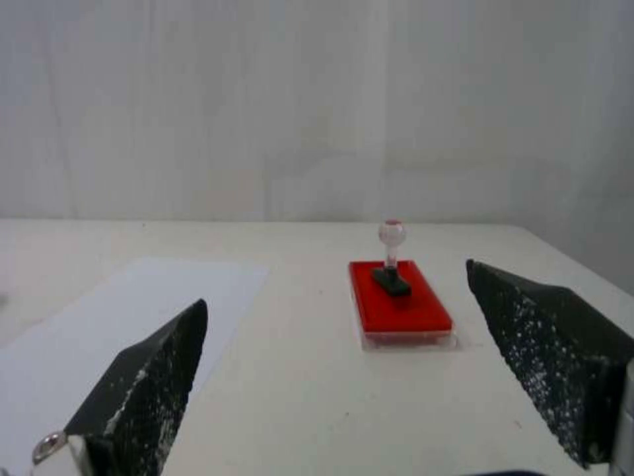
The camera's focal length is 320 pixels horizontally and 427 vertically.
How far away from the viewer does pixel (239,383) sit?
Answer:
roughly 28.4cm
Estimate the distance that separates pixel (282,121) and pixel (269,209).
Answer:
roughly 13.0cm
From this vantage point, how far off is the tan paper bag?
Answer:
not in the image
